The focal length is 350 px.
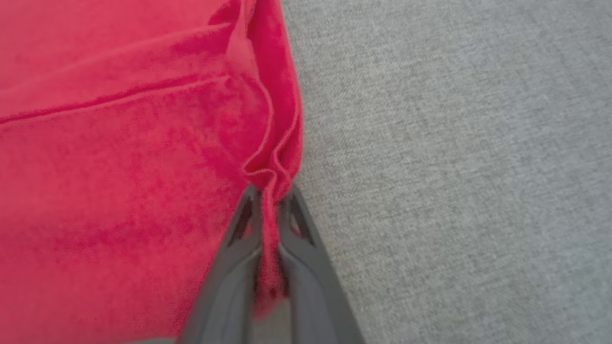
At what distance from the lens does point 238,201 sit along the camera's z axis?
103 mm

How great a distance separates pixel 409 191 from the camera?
4.26 inches

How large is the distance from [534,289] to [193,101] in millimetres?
118

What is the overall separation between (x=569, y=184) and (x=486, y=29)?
0.063 m

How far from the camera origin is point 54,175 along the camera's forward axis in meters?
0.102

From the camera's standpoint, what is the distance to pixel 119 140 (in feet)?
0.356

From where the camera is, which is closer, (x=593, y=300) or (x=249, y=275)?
(x=249, y=275)

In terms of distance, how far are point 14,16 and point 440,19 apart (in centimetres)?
16.0

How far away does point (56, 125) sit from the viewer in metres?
0.109

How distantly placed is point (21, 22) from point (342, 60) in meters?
0.119

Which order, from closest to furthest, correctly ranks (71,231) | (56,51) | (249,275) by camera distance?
(249,275)
(71,231)
(56,51)

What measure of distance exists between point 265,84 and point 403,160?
5.1cm

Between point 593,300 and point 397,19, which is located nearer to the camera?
point 593,300

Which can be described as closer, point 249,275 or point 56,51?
point 249,275

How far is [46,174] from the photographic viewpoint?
102 mm

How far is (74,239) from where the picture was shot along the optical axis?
9.6 centimetres

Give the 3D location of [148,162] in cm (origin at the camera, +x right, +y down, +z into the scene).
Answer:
(-4.9, -0.3, 10.6)

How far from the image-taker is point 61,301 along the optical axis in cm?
9.0

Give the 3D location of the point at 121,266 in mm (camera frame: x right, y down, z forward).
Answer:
(-52, 27, 95)

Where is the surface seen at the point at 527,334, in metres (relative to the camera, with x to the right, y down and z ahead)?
(0.061, 0.044, 0.097)

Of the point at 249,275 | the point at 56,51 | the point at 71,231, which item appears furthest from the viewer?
the point at 56,51

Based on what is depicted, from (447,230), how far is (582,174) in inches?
1.98

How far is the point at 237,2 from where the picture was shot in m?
0.127
